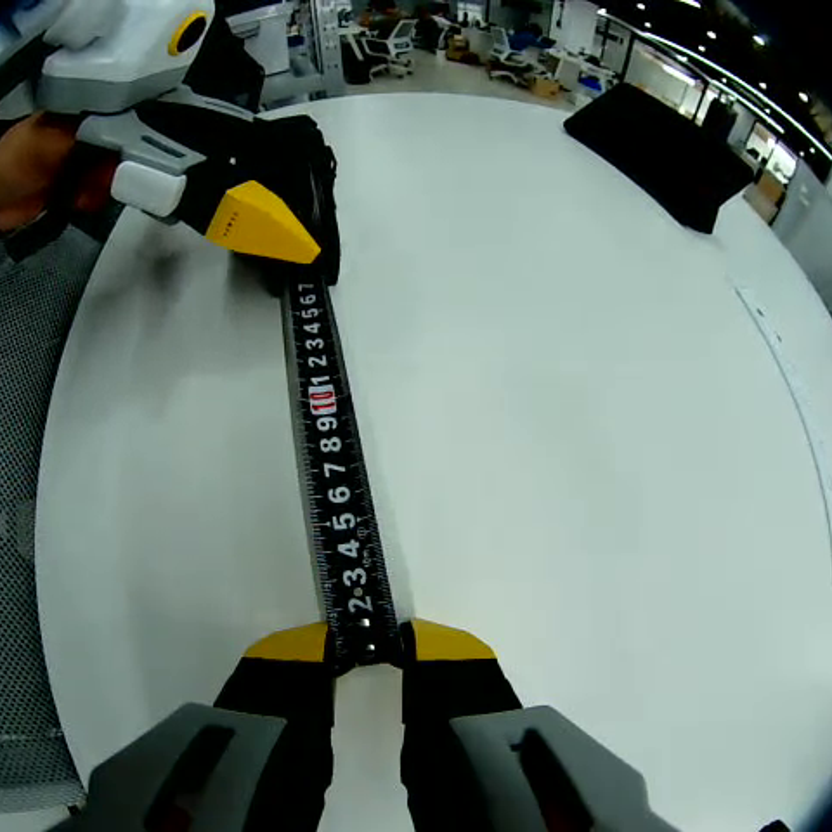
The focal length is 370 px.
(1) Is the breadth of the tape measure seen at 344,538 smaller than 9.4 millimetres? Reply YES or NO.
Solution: NO
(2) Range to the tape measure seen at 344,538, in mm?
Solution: 115 millimetres
